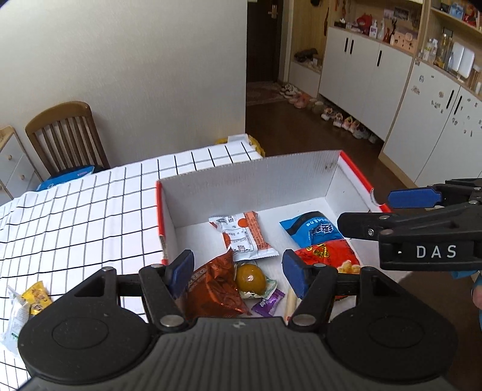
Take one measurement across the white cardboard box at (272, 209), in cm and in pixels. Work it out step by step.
True size ≈ 18.2 cm
Edge pixels: (263, 159), (287, 291)
Size in pixels = √((287 - 263)² + (291 - 159)²) = 134 px
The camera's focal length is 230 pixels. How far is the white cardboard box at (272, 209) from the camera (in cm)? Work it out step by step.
Distance from the camera = focal length · true size / size in pixels = 230 · 18.2 / 134 = 31.2 cm
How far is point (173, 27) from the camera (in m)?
0.738
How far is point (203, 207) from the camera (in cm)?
32.8
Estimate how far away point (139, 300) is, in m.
0.269
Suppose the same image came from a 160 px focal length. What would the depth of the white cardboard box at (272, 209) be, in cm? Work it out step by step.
Distance from the camera = focal length · true size / size in pixels = 160 · 18.2 / 134 = 21.7 cm
